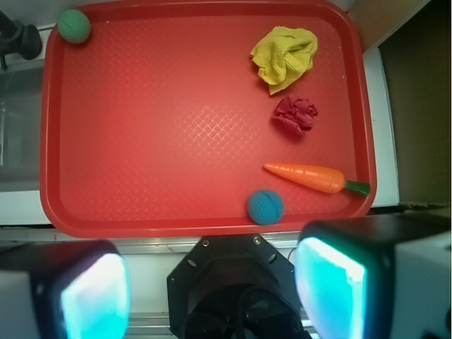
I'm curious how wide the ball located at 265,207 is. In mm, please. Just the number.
40
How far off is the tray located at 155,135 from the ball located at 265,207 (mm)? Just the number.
155
